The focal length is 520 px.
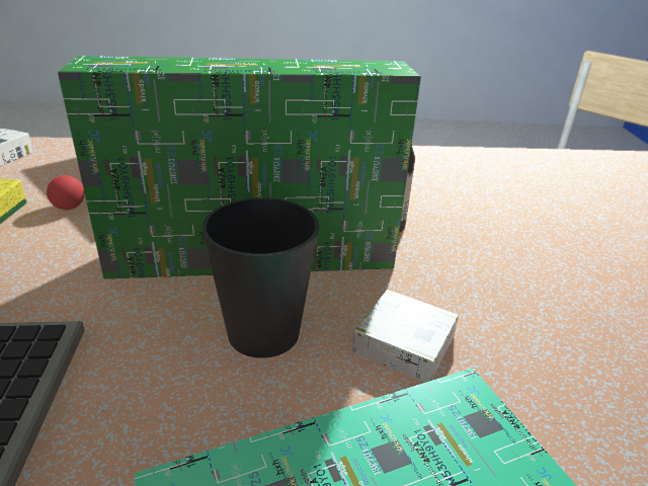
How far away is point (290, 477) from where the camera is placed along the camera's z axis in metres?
0.301

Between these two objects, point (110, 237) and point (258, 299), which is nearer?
point (258, 299)

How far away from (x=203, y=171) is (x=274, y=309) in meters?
0.147

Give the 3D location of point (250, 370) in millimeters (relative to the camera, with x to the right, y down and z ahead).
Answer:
(-58, 100, 406)

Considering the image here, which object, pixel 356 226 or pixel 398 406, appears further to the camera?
pixel 356 226

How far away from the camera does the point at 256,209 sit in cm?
42.3

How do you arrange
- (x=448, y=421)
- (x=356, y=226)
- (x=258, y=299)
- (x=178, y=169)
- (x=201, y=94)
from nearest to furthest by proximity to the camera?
(x=448, y=421)
(x=258, y=299)
(x=201, y=94)
(x=178, y=169)
(x=356, y=226)

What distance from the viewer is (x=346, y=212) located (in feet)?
1.611

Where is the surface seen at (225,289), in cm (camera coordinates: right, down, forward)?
(-7.3, 3.4, 38.1)

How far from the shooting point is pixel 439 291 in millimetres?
505

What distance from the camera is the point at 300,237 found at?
0.421 m

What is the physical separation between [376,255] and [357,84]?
6.85 inches

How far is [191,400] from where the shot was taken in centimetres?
37.8

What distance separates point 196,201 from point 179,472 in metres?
0.240

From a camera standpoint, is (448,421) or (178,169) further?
(178,169)

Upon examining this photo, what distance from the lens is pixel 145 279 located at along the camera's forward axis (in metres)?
0.500

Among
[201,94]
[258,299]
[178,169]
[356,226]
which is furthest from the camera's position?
[356,226]

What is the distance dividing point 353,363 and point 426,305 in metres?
0.083

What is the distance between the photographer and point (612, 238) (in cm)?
60.8

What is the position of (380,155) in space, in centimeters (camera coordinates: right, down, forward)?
(5.0, -7.9, 46.4)

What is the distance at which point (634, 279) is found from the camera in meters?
0.537

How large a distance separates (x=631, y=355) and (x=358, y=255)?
25.4 centimetres

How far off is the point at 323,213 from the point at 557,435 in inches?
10.39
